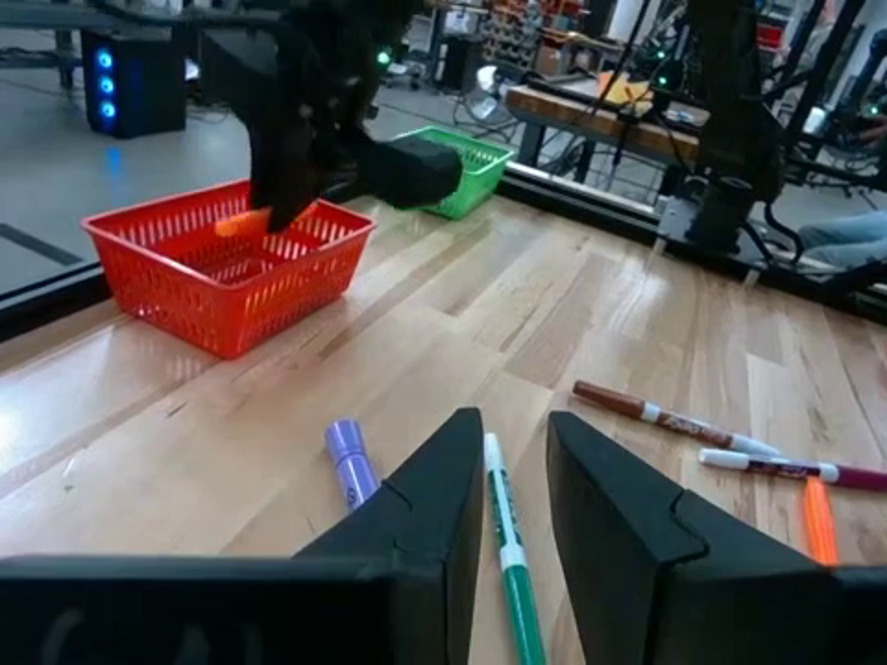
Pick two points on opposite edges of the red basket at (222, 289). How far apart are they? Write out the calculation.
True size ~ 15.9 cm
Edge pixels: (117, 299), (366, 236)
Apparent size = sqrt((366 - 117)**2 + (299 - 236)**2) = 257 px
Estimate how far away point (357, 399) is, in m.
0.347
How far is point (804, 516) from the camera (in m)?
0.344
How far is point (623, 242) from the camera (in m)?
0.724
